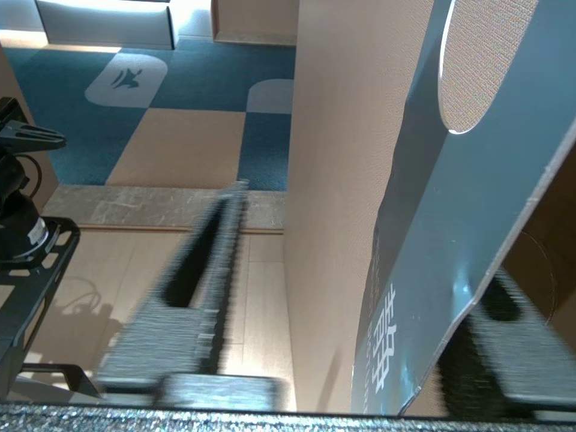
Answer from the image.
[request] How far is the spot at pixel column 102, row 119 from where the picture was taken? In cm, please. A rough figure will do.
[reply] 202 cm
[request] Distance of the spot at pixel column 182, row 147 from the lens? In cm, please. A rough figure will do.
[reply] 182 cm
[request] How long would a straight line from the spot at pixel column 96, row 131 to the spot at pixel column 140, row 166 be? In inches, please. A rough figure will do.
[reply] 17 in
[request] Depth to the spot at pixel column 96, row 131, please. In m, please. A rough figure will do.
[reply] 1.92 m
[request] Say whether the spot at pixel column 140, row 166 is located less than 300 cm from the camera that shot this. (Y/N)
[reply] Y
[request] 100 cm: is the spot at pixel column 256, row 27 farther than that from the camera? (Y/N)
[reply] Y
